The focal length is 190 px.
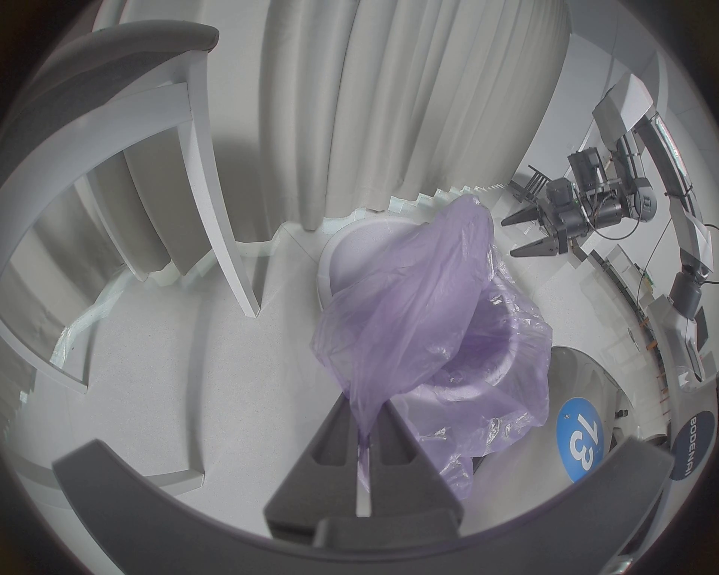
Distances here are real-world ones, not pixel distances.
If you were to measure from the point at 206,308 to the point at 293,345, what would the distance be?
0.721 feet

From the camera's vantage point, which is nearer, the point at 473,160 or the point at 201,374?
the point at 201,374

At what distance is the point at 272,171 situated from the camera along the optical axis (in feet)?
1.294

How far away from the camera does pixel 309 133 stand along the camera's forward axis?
340 mm

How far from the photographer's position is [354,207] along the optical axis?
662 mm

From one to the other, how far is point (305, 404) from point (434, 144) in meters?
0.897

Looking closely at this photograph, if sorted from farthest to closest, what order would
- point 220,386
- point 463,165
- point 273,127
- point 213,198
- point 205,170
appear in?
point 463,165, point 273,127, point 220,386, point 213,198, point 205,170

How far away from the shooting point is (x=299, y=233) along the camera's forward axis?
57.3 cm

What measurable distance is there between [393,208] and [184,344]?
0.837 metres

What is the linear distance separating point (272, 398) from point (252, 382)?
4.5 cm

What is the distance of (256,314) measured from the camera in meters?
0.371

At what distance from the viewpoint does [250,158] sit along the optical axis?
31.7 centimetres

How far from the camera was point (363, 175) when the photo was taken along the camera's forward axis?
570 millimetres

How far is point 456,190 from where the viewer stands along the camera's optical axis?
1.121 meters

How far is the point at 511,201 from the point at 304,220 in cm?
221.4

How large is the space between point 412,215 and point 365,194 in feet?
0.858

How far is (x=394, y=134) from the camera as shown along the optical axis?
1.558ft

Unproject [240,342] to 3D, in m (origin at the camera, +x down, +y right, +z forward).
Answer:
(0.104, -0.227, 0.332)

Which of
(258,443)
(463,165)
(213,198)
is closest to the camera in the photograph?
(213,198)

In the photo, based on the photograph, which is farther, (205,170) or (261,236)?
(261,236)

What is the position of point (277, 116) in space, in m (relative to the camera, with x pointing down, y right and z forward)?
(-0.366, -0.174, 0.311)

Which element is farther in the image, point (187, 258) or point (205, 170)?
point (187, 258)

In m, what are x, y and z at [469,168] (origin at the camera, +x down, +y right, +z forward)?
(-0.762, 0.701, 1.015)
